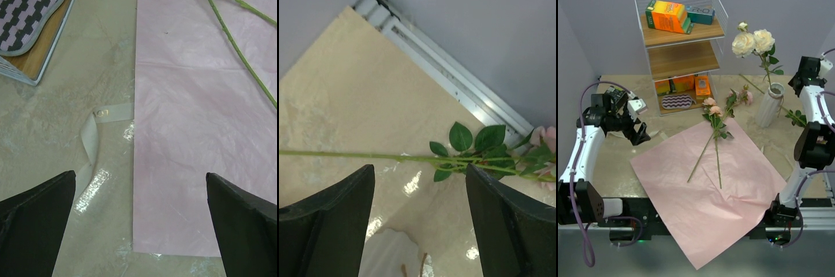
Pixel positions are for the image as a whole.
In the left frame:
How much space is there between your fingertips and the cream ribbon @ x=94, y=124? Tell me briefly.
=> The cream ribbon @ x=94, y=124 is located 18.2 cm from the end effector's fingertips.
